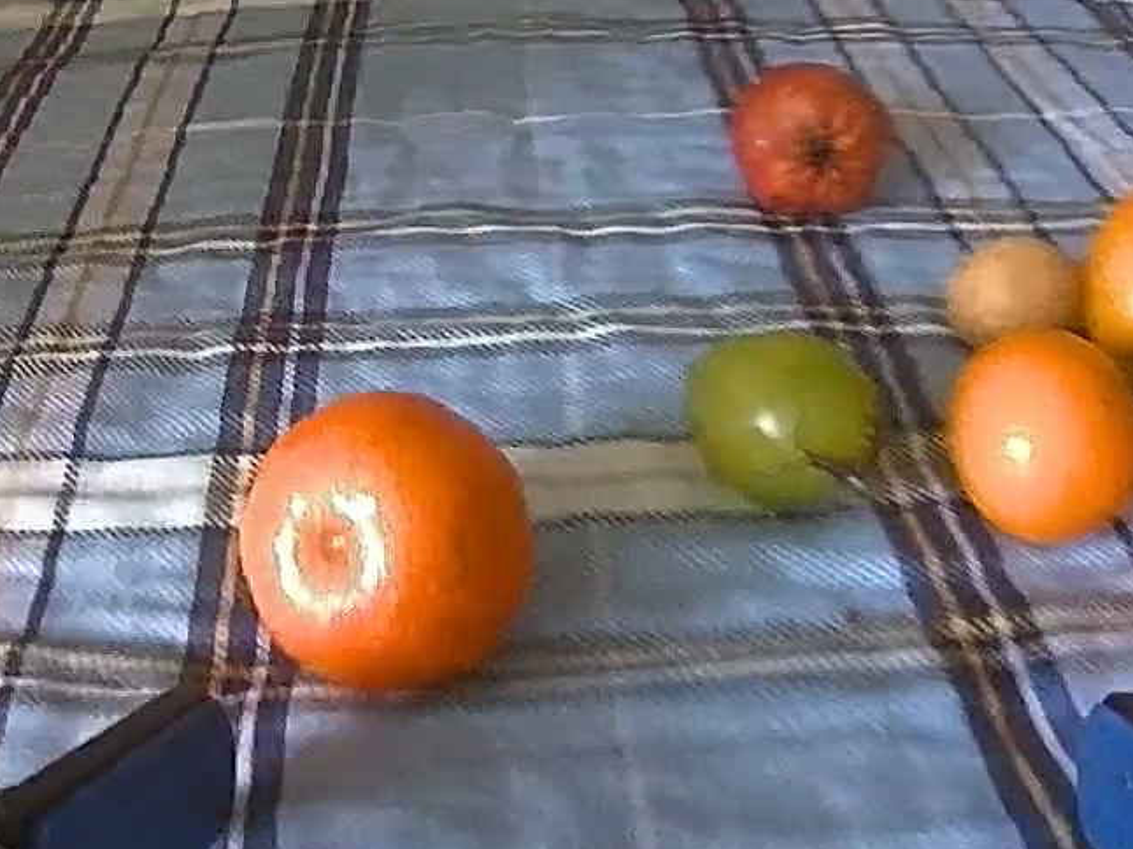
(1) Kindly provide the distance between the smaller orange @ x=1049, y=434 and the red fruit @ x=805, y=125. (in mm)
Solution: about 99 mm
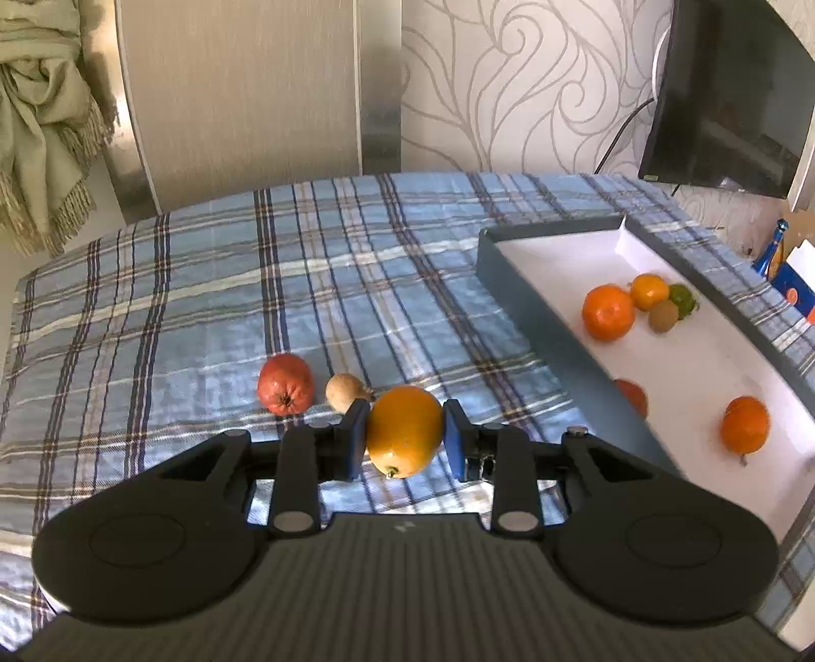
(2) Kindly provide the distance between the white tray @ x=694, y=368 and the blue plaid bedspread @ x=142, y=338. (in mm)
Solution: about 427 mm
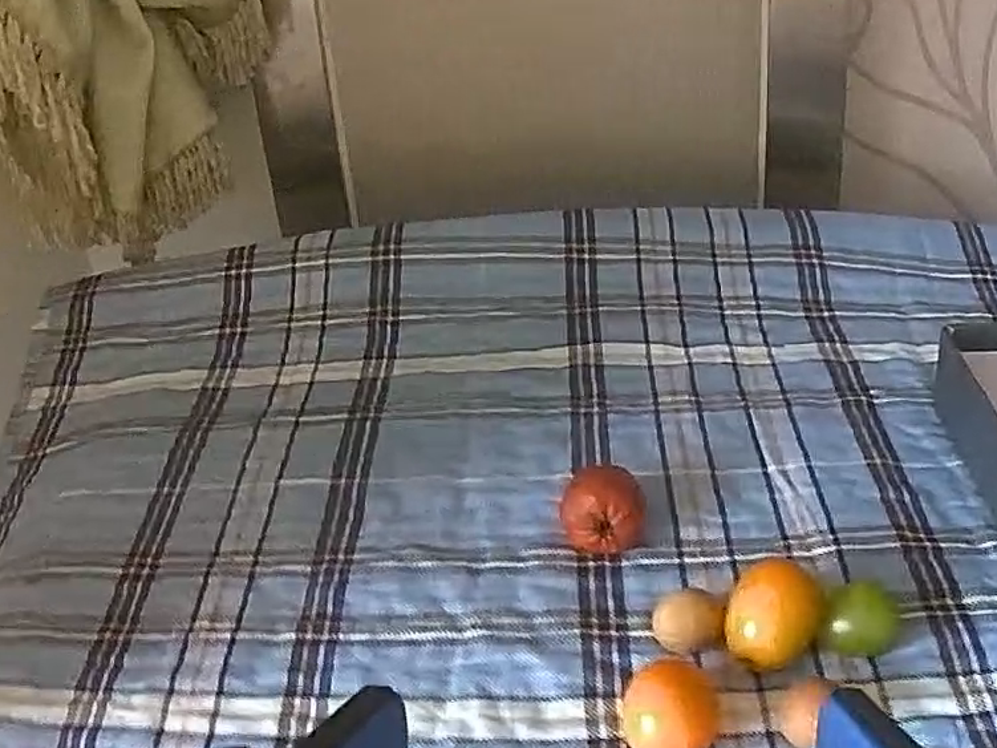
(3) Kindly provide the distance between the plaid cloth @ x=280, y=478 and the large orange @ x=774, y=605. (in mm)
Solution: about 228 mm
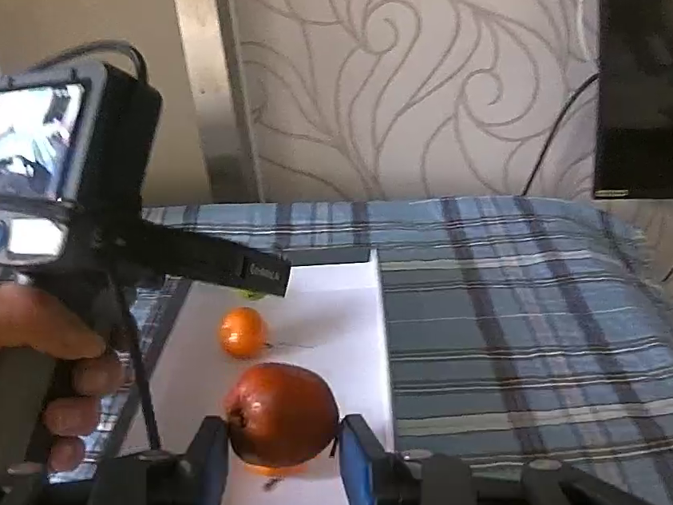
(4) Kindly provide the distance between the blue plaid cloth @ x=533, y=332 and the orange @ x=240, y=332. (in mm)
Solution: about 236 mm
